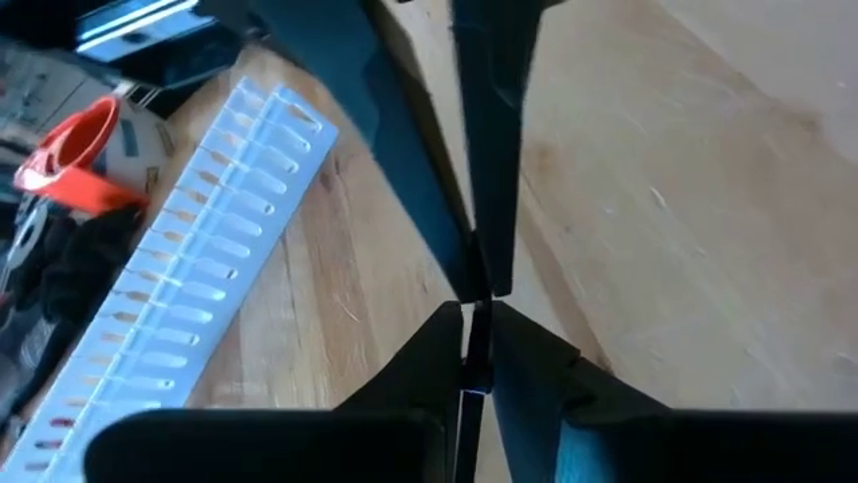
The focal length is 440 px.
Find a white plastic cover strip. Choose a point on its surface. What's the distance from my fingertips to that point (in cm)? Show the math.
Where the fingertips would meet: pixel (472, 321), depth: about 11.0 cm
White plastic cover strip: pixel (132, 369), depth: about 22.5 cm
Forward = object depth - fingertip depth = 22.5 - 11.0 = 11.5 cm
Right of the fingertips: about -16.7 cm
Down from the fingertips: about 4.6 cm
Total distance = sqrt(forward^2 + right^2 + down^2) = sqrt(11.5^2 + (-16.7)^2 + 4.6^2) = 20.8 cm
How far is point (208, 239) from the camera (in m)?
0.232
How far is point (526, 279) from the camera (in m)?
0.171
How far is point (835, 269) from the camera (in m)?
0.123
